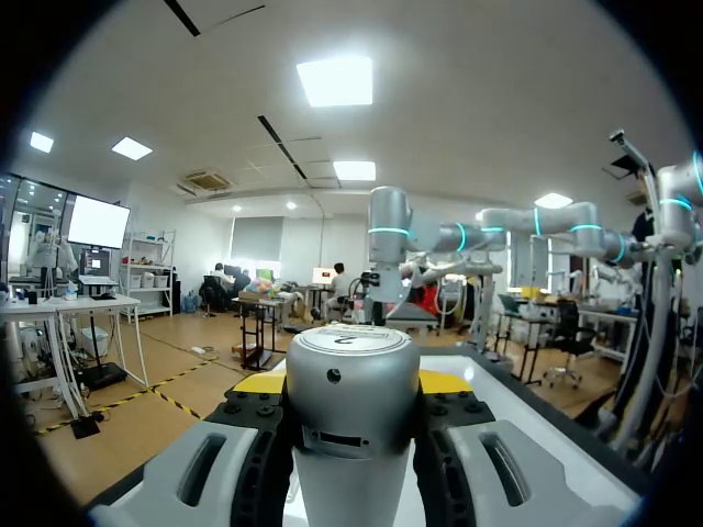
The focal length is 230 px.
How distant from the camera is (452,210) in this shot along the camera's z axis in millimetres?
4467

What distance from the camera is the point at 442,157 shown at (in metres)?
2.70

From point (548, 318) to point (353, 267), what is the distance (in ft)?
12.74

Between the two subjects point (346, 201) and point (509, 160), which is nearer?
point (509, 160)

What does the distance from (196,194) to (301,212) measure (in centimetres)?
244.9

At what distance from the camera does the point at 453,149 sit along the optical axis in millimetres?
2466

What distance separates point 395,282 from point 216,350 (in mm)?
2785

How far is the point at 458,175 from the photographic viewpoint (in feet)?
10.23

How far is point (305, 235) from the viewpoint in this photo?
502.8 centimetres

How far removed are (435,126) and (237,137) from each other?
2.30 m

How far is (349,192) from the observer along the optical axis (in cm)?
400.1

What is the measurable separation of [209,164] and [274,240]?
2.49 m

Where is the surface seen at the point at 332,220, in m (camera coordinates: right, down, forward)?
(-0.543, -1.142, 5.036)

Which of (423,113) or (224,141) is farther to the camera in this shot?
(224,141)

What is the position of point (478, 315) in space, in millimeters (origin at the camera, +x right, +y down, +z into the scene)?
(1261, 456, 2156)

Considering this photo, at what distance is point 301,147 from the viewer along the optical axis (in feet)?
8.69

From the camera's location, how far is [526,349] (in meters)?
1.72

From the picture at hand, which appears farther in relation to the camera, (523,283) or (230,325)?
(523,283)

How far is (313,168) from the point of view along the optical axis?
328.9 centimetres

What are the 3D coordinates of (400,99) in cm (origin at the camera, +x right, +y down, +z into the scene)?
(40.3, -160.2, 169.6)

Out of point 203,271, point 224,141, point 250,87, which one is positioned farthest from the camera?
point 203,271

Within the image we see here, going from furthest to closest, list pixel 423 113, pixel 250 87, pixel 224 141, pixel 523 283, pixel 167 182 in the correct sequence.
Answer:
pixel 523 283 > pixel 167 182 > pixel 224 141 > pixel 423 113 > pixel 250 87

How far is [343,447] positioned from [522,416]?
1.507ft
